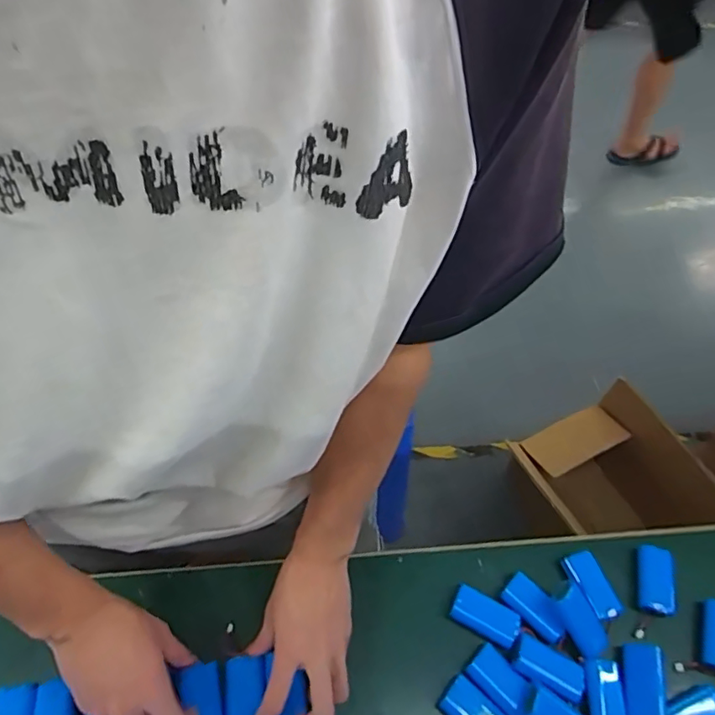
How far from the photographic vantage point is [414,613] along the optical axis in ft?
1.93

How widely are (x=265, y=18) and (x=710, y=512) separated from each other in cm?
112.0

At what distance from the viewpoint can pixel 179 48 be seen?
171 millimetres

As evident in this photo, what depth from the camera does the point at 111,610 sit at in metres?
0.45

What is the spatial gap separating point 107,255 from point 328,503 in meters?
0.31

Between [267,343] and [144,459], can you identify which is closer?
[267,343]

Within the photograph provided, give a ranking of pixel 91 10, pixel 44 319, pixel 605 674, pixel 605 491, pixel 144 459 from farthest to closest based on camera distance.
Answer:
pixel 605 491, pixel 605 674, pixel 144 459, pixel 44 319, pixel 91 10

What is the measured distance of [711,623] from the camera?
0.57 metres

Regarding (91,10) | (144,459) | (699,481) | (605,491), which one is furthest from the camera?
(605,491)

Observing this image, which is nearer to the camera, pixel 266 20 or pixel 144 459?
pixel 266 20

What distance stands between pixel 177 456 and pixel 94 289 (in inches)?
5.08

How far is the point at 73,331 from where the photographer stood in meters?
0.26

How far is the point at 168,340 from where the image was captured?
0.905 feet

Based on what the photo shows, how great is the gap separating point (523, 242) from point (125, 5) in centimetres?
26.3

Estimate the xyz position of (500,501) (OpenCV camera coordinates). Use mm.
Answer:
(364, 366, 1407)

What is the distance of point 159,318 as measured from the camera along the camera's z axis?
0.866ft

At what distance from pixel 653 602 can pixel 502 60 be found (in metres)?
0.58

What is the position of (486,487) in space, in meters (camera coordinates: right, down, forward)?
(0.334, 0.336, 1.437)

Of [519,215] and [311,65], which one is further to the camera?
[519,215]

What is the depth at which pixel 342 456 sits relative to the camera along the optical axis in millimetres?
456

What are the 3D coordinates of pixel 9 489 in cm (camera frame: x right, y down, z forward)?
(-20.1, 7.6, 31.9)

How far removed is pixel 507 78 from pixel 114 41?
0.14 meters

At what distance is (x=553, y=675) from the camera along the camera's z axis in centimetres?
52.7
